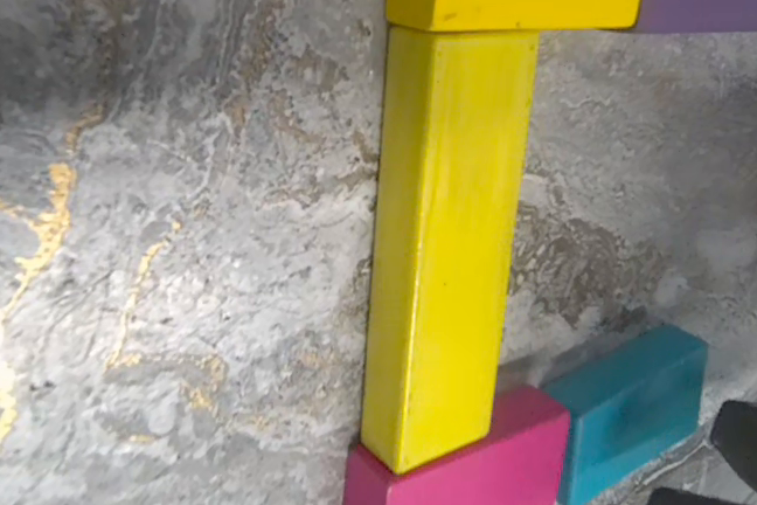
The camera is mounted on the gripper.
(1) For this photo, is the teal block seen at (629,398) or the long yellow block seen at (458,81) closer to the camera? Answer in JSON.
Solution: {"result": "long yellow block"}
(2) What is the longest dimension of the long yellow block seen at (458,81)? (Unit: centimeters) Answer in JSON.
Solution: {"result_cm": 8.7}
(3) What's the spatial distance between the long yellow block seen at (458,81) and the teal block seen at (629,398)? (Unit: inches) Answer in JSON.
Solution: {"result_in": 4.5}
